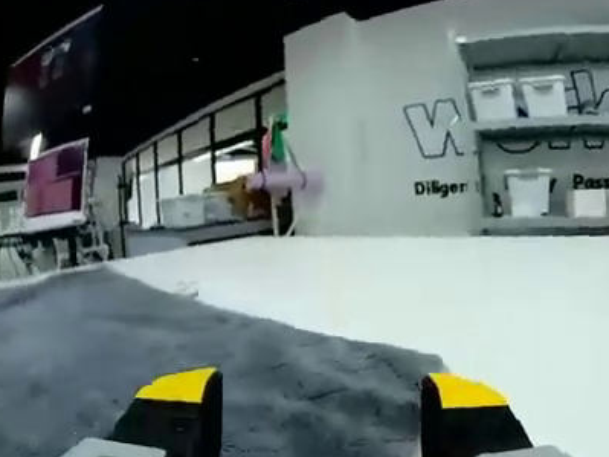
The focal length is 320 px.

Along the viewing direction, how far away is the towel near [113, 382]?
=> 0.6 feet
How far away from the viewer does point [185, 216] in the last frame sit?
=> 8.1 feet
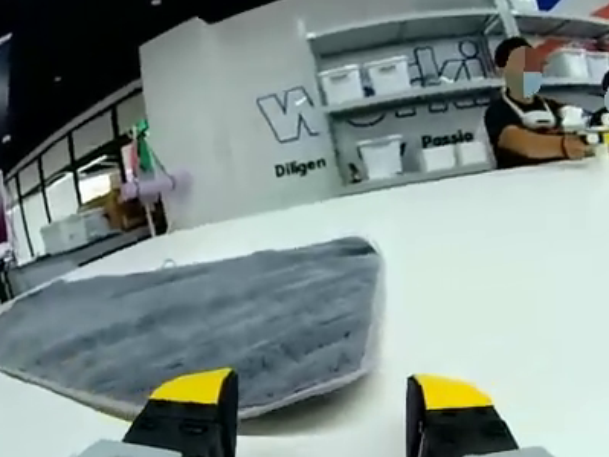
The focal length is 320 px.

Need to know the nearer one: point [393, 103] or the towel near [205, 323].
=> the towel near [205, 323]
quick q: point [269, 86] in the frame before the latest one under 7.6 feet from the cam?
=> no
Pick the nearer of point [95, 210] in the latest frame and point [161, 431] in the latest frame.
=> point [161, 431] in the latest frame
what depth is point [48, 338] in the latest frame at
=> 0.8 feet
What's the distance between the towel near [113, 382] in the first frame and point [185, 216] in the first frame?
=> 8.0 feet
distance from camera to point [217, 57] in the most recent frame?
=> 8.9 feet
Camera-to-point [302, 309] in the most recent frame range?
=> 0.8 feet
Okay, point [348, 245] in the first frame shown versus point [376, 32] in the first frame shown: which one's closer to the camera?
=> point [348, 245] in the first frame shown
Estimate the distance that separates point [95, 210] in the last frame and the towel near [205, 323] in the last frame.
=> 9.4 feet
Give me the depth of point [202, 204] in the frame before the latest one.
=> 8.3 feet
